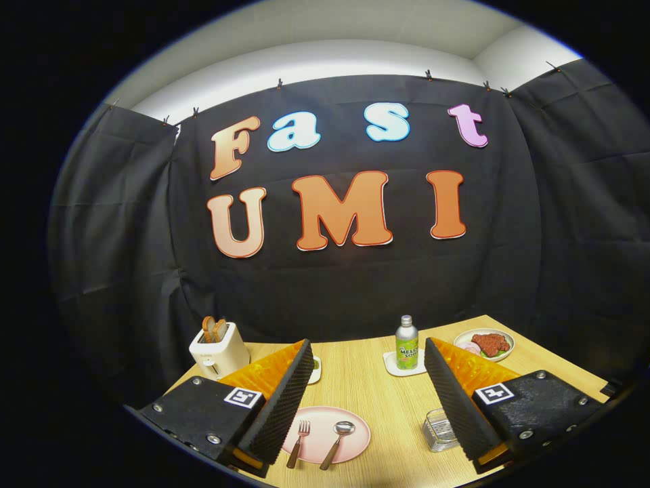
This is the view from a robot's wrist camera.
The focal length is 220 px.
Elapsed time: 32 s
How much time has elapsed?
32 seconds have elapsed.
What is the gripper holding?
Nothing, it's open
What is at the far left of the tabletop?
A white toaster
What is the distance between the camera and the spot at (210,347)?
roughly 45.0 centimeters
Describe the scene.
An open two-fingered gripper with orange and black fingers faces a light wooden table set with a toaster, a green bottle, a pink plate with a fork and spoon, a clear glass and a dish of food. Behind the table hangs a black curtain with colorful letters spelling "Fast UMI".
